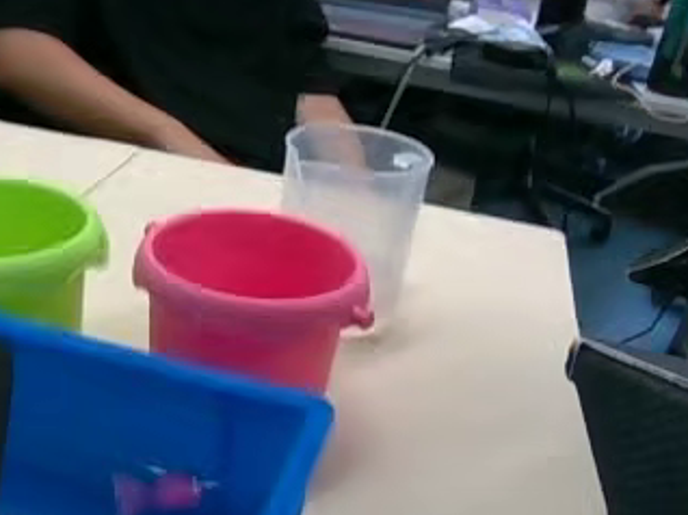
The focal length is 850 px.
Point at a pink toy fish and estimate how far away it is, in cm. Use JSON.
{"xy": [172, 492], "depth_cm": 35.0}
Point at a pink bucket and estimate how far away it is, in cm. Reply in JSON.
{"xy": [278, 306], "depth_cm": 36.8}
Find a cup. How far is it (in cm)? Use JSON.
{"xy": [384, 193], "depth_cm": 52.2}
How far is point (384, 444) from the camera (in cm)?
44.7
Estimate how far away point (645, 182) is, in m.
0.450
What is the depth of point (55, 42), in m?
1.005
